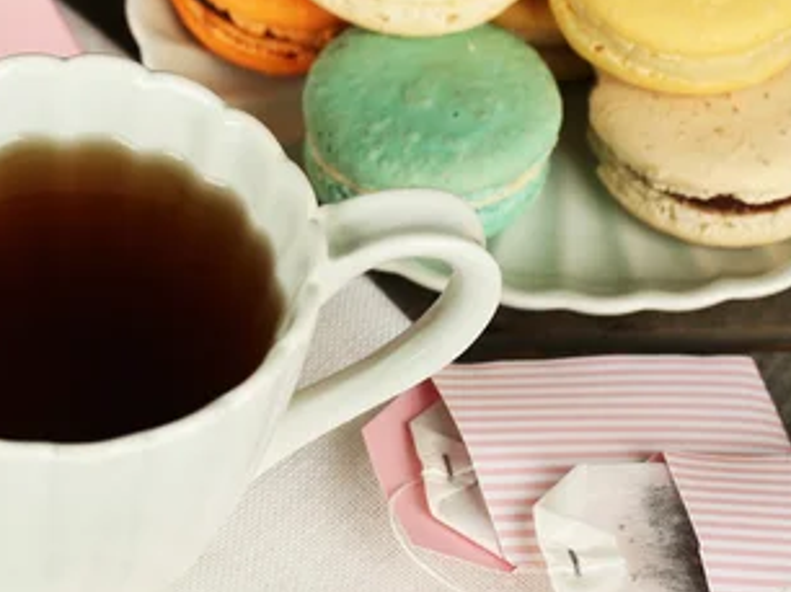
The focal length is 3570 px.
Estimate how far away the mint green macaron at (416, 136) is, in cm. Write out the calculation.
Edge pixels: (302, 128), (561, 128)
Actual size ≈ 4.5 cm
Size in the image = 561 - 302 = 259 px
Distance = focal length × actual size / size in the image = 3570 × 4.5 / 259 = 62.0 cm
